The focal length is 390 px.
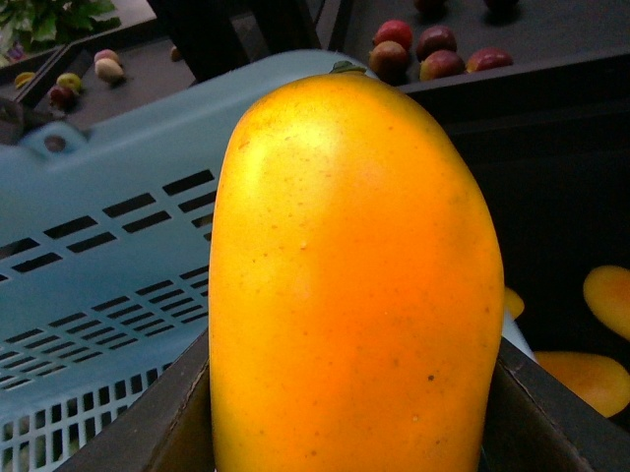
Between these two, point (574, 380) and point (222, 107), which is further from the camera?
point (574, 380)

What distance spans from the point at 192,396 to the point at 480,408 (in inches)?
2.10

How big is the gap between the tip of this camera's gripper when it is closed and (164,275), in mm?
170

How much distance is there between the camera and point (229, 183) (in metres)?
0.072

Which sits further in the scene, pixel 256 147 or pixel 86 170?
pixel 86 170

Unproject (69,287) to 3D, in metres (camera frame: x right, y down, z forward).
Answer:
(-0.139, 0.026, 0.219)

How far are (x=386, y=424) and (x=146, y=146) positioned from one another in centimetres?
14.4

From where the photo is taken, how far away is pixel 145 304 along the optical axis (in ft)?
0.847

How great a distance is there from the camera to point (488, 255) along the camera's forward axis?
0.072 m

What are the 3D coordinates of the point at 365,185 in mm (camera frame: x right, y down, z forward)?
(8, -9, 65)

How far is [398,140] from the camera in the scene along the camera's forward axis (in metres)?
0.067

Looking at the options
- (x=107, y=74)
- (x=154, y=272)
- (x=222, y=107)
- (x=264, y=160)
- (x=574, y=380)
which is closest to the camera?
(x=264, y=160)

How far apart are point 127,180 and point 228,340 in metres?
0.130

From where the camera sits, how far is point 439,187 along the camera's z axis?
0.068 meters

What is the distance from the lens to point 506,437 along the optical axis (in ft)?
0.251

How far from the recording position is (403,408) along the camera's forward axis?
6.4 cm

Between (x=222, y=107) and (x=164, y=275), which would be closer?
(x=222, y=107)

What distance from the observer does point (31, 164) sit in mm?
151

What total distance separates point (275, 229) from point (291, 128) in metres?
0.018

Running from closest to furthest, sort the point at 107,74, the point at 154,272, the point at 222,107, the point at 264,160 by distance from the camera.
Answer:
the point at 264,160
the point at 222,107
the point at 154,272
the point at 107,74

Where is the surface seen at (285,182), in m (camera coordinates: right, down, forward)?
(-0.005, -0.010, 0.066)

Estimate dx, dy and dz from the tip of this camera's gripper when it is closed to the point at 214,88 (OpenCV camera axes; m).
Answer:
(-0.050, -0.086, 0.061)

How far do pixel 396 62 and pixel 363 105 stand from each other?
798 millimetres

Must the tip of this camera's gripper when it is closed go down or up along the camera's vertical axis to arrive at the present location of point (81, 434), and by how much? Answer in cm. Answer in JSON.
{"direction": "down", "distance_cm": 12.7}

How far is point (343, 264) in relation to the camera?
0.063 m

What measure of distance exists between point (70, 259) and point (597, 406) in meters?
0.442

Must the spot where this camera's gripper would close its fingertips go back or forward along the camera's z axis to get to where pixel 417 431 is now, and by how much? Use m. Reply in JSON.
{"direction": "back", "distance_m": 0.036}
